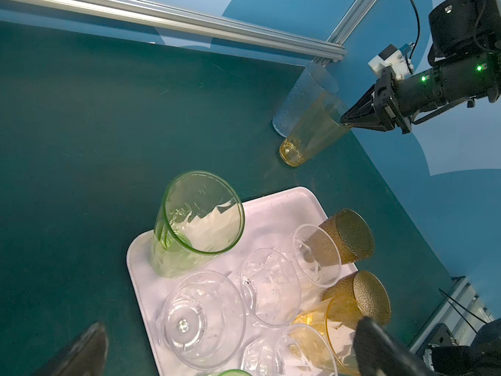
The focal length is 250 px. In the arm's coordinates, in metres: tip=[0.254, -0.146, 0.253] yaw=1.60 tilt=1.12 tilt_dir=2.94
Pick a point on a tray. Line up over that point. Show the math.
Tray: pixel (278, 212)
Spot straight below the gripper: (138, 347)
Error right in the picture ≈ 0.209 m
Error up in the picture ≈ 0.200 m
Picture right, in the arm's axes = (cos(yaw), sin(yaw)) = (cos(1.60), sin(1.60)) = (-0.029, 1.000)
Picture up, in the arm's axes = (-sin(yaw), cos(yaw)) = (-1.000, -0.029)
Move = error right · picture right + error up · picture up = 0.209 · (-0.029, 1.000) + 0.200 · (-1.000, -0.029) = (-0.206, 0.203) m
Target = tip + move = (0.254, -0.146) + (-0.206, 0.203) = (0.048, 0.057) m
Length of the move = √((-0.206)² + 0.203²) = 0.289 m
Already lined up (within 0.02 m)? 0.289 ≥ 0.02, so no
